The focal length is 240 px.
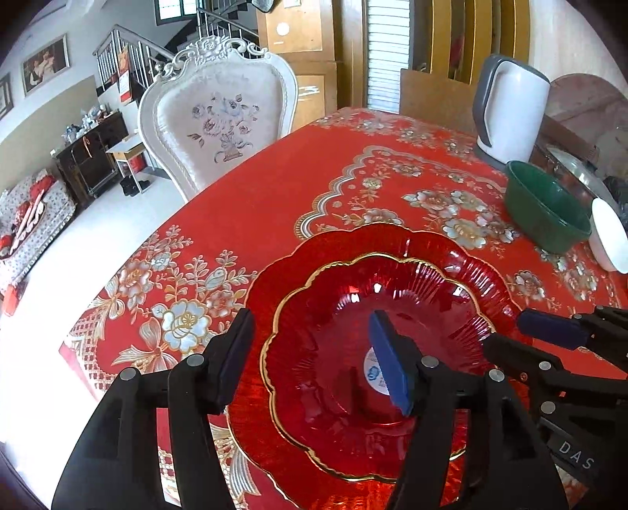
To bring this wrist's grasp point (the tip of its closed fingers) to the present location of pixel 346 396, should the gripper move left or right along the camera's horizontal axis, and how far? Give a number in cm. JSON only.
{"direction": "right", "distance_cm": 2.3}

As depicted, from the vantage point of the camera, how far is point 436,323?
16.8 cm

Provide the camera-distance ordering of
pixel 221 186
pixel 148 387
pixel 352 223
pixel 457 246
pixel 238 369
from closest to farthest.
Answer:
pixel 148 387
pixel 238 369
pixel 457 246
pixel 352 223
pixel 221 186

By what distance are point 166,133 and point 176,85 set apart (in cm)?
14.1

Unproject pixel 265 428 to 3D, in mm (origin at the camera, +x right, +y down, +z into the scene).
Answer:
(-24, 90, 102)

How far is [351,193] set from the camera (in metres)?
0.297

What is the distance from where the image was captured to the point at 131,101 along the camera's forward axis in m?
1.617

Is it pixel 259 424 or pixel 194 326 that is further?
pixel 194 326

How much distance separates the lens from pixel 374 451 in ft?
0.357

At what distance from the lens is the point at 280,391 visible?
0.416 ft

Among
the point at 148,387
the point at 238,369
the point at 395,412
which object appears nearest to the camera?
the point at 148,387

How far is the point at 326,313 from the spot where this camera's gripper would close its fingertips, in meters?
0.047

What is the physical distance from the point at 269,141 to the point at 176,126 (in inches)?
11.94

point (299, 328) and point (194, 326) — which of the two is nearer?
point (299, 328)

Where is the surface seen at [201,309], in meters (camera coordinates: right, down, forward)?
(-0.096, 0.046, 0.194)

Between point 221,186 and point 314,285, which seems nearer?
point 314,285

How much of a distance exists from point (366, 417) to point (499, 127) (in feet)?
1.717

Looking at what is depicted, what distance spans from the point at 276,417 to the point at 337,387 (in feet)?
0.160

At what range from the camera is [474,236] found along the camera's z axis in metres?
0.238

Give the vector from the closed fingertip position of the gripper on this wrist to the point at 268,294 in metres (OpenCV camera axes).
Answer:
(-0.028, -0.010, 0.026)

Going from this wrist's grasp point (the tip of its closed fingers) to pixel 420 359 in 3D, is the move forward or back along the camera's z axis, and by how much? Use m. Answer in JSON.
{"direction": "back", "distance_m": 0.055}

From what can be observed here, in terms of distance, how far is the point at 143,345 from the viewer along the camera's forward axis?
0.168 meters

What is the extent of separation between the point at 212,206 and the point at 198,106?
0.454m

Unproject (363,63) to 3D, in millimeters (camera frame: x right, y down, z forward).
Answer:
(221, -822, 769)

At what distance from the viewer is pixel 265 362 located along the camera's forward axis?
13.4 centimetres

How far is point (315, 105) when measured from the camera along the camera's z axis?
3.121 feet

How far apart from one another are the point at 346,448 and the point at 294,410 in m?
0.041
